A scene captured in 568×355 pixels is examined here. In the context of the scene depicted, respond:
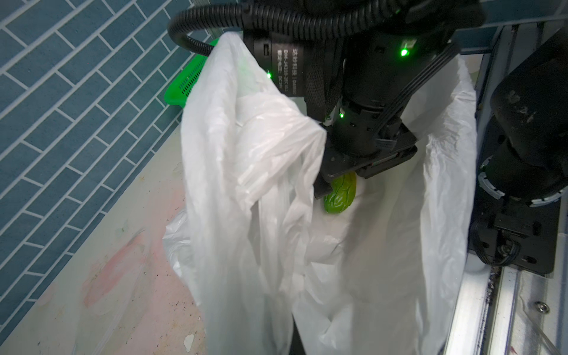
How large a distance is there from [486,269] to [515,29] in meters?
0.41

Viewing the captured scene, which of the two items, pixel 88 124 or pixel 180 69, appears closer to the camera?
pixel 88 124

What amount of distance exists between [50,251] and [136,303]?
13.72 inches

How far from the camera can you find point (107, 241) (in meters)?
0.49

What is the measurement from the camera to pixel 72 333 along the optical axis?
398mm

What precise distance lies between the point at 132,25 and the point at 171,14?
0.407 ft

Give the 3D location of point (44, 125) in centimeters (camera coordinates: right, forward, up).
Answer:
(-52.0, 44.6, 14.5)

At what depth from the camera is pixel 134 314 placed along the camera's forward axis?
365 millimetres

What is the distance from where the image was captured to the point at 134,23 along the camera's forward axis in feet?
1.74

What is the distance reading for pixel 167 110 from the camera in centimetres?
65.1

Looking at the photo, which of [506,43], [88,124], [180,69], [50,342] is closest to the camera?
[506,43]

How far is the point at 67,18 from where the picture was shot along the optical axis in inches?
17.19

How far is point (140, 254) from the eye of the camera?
430 mm

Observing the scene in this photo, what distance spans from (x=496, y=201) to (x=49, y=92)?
81.9 cm

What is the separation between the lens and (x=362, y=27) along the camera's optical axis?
9.8cm

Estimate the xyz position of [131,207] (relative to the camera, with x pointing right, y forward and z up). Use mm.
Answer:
(-379, 521, -32)

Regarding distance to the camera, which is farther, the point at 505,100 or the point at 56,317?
the point at 56,317

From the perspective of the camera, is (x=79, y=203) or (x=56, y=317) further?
(x=79, y=203)

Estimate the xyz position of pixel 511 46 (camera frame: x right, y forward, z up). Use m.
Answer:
(0.395, 0.337, 0.232)

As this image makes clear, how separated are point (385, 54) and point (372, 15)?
0.02 metres

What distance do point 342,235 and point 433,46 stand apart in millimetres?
211

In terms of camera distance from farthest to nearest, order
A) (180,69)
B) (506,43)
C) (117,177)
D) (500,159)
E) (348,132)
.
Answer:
1. (180,69)
2. (117,177)
3. (506,43)
4. (500,159)
5. (348,132)

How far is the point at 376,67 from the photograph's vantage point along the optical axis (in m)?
0.12
